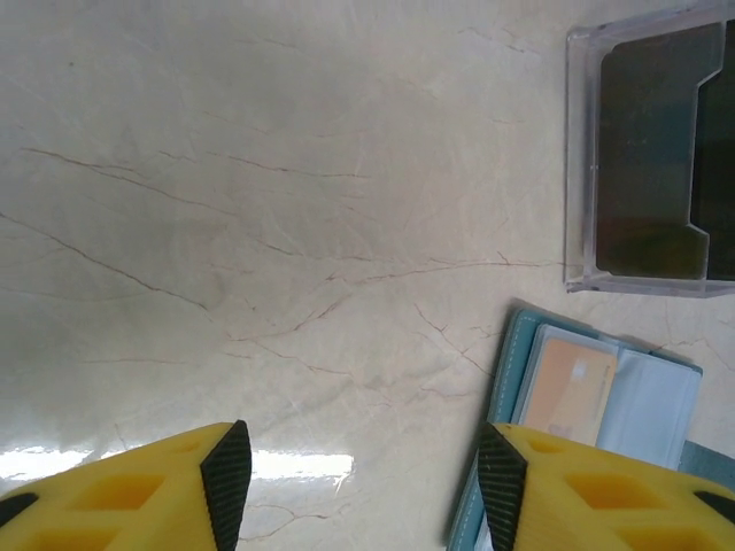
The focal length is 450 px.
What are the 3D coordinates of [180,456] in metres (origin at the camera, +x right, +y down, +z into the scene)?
(-0.030, 0.030, 0.074)

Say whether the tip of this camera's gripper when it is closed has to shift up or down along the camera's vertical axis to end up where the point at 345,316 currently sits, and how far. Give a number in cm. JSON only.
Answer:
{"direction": "up", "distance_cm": 2.2}

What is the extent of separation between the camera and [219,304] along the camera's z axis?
0.13 meters

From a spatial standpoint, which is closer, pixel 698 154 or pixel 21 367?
pixel 21 367

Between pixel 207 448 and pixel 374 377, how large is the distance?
0.09 meters

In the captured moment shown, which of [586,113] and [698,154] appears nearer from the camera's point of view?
[698,154]

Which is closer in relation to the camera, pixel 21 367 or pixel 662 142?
pixel 21 367

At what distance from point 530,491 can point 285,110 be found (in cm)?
11.1

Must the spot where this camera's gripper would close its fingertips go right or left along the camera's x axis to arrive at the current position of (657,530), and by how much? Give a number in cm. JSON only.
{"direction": "right", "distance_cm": 3.7}

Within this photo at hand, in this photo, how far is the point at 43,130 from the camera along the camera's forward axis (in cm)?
10.3

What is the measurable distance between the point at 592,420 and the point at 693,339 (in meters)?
0.10

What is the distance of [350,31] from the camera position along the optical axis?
0.14 m

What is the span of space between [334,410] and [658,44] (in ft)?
0.59

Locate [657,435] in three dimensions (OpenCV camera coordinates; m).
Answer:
(0.155, 0.083, 0.233)

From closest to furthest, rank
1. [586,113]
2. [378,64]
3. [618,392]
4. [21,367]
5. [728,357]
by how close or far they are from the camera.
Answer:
[21,367], [378,64], [586,113], [618,392], [728,357]

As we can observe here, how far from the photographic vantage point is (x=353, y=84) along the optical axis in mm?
138

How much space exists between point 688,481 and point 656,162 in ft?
0.47

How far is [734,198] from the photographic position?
15.5 centimetres

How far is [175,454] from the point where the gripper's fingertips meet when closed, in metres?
0.04

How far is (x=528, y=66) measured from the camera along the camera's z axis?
0.17 metres

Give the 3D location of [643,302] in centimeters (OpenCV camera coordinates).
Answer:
(14.3, 1.3, 22.6)

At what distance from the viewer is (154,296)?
11.8 cm

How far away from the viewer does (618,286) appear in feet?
0.63

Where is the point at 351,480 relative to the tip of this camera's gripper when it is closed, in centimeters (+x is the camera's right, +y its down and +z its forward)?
(-0.4, 3.5, 6.3)

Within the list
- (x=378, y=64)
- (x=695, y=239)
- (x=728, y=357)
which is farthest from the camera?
(x=728, y=357)

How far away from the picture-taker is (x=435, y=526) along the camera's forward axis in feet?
0.58

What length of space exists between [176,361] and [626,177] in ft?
0.58
